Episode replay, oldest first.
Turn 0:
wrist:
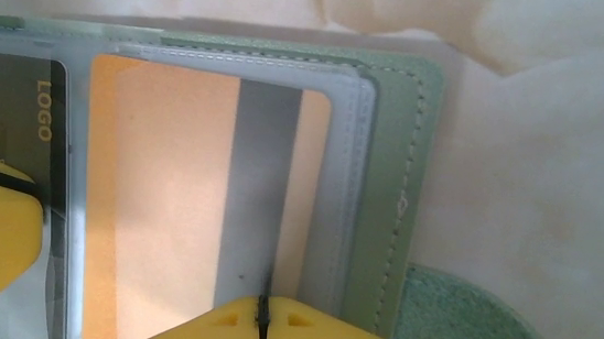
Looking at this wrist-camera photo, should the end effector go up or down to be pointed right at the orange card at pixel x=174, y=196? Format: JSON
{"value": "up"}
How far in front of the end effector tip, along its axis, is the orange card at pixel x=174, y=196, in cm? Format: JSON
{"value_cm": 1.7}
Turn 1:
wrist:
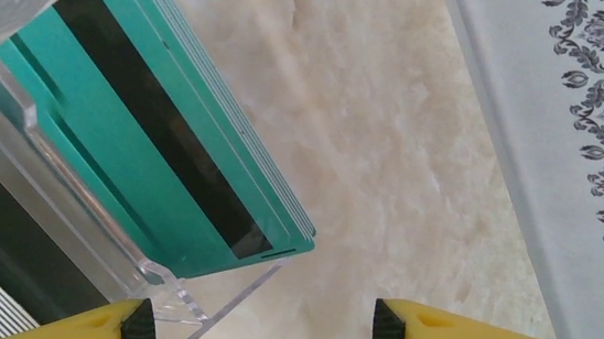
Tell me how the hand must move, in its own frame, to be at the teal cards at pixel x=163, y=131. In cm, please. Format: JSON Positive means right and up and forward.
{"right_cm": -2.6, "up_cm": 3.0, "forward_cm": 3.5}
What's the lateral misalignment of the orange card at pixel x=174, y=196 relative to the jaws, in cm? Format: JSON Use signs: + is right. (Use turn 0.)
{"right_cm": -2.1}
